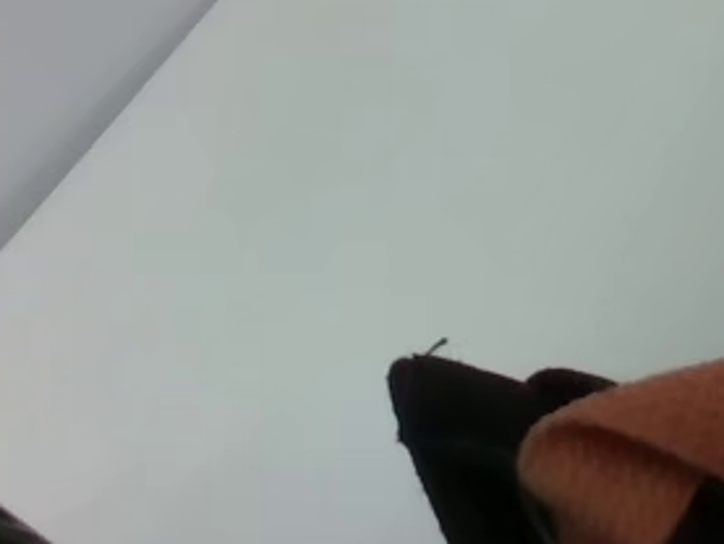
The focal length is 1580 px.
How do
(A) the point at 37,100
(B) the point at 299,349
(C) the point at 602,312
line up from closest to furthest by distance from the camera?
(C) the point at 602,312 < (B) the point at 299,349 < (A) the point at 37,100

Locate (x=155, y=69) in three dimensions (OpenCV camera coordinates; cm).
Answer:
(-9.8, -9.7, 76.7)

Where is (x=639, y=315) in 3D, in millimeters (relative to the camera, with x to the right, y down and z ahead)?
(89, 14, 504)

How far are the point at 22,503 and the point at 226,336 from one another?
0.099 meters

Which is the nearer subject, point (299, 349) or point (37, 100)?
point (299, 349)

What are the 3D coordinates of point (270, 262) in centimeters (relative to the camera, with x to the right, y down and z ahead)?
(-3.6, -0.4, 62.7)

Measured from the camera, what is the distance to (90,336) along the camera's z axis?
663 mm

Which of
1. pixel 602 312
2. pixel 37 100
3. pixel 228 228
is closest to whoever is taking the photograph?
pixel 602 312

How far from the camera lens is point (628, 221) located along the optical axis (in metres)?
0.533

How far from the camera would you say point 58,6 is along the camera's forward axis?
0.729 meters

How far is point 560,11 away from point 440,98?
2.33 inches

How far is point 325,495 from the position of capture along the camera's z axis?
53.6 cm

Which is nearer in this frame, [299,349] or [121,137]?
[299,349]

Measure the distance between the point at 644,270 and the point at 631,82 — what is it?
9.1 cm

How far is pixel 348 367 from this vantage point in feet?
1.859

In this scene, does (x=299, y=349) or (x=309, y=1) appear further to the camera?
(x=309, y=1)

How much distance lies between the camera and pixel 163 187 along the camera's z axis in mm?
699

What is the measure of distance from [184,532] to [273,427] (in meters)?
0.047

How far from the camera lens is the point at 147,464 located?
1.954 ft

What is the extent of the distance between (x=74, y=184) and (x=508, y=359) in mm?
285

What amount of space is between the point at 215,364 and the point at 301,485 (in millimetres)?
82

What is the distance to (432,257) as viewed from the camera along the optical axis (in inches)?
22.72

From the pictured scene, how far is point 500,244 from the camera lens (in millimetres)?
561
